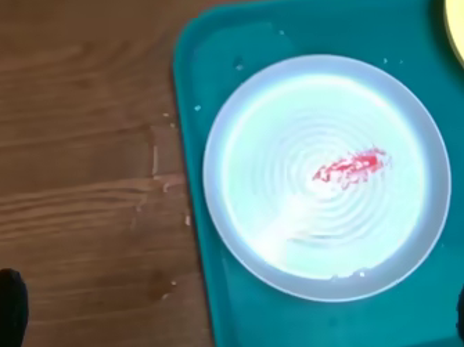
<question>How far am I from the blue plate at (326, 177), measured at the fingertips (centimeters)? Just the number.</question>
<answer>26.7</answer>
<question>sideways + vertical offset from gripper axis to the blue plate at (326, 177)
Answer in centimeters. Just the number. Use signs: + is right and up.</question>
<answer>(6.5, -11.3)</answer>
